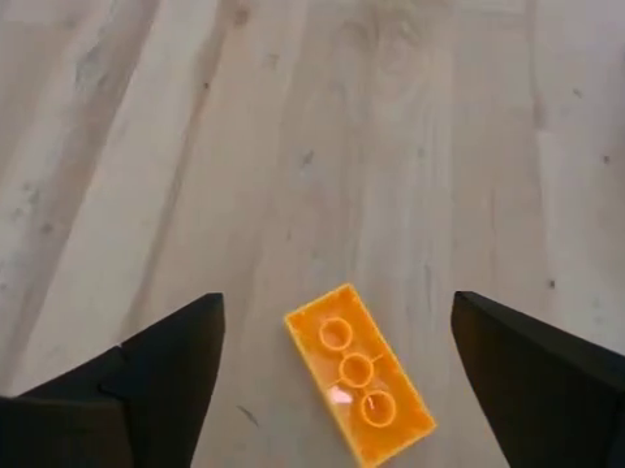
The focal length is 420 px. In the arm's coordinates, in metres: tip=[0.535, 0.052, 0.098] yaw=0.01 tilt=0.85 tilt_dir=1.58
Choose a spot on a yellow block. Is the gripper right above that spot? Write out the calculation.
Yellow block: at (353, 375)
Going straight down, the gripper lands at: (321, 361)
Error right in the picture ≈ 0.013 m
Error up in the picture ≈ -0.005 m
Picture right, in the arm's axes = (cos(yaw), sin(yaw)) = (cos(0.01), sin(0.01)) = (1.000, 0.010)
Picture up, in the arm's axes = (-sin(yaw), cos(yaw)) = (-0.010, 1.000)
Move = error right × picture right + error up × picture up = 0.013 × (1.000, 0.010) + (-0.005) × (-0.010, 1.000) = (0.013, -0.005) m
New position = tip + move = (0.535, 0.052) + (0.013, -0.005) = (0.548, 0.047) m
Length of the move = √(0.013² + (-0.005)²) = 0.014 m
Lined up (within 0.02 m)? 0.014 < 0.02, so yes
